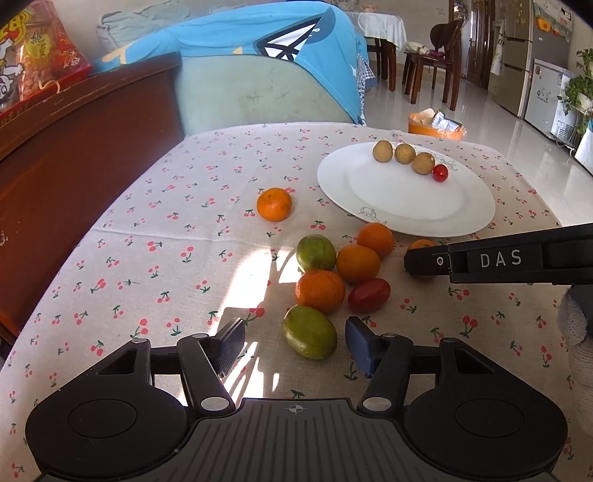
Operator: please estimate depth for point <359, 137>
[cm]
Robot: 39.8 centimeters
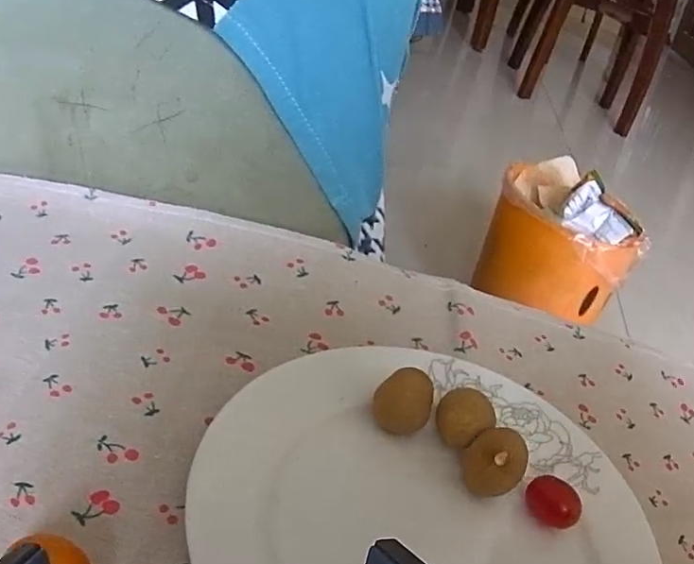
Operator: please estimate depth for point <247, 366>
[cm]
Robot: 32.4 centimeters
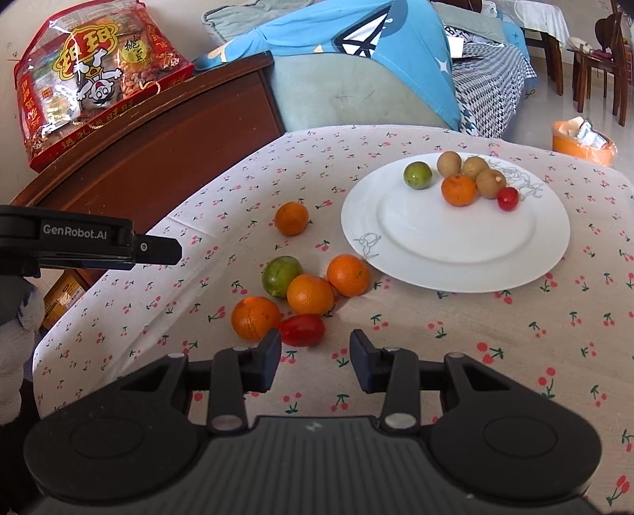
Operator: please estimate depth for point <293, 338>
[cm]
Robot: 17.7 centimeters
